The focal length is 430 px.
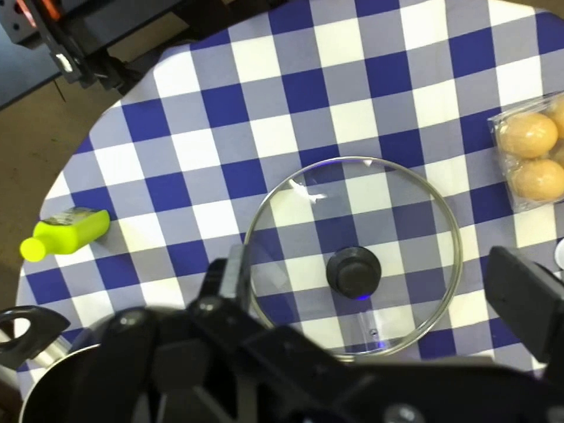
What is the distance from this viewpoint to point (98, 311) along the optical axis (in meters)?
0.534

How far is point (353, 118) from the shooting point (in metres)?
0.460

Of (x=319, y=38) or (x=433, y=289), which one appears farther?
(x=433, y=289)

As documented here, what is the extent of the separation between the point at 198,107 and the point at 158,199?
114mm

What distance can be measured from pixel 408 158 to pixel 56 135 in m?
1.174

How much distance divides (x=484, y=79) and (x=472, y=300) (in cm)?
25.1

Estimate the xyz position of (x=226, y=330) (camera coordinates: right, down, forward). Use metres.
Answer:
(-0.013, 0.029, 0.104)

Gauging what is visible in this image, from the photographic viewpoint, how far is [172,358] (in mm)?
106

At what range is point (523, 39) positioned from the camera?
43.4 centimetres

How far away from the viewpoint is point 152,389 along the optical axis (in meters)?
0.089

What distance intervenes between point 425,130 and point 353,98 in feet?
0.276

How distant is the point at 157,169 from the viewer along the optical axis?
0.485 m

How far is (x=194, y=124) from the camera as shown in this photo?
0.470 meters

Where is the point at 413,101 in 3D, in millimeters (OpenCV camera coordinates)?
(138, -115, 453)

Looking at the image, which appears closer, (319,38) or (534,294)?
(534,294)

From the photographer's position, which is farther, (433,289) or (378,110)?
(433,289)

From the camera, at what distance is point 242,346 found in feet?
0.313

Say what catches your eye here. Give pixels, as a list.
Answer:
- glass lid (354,223)
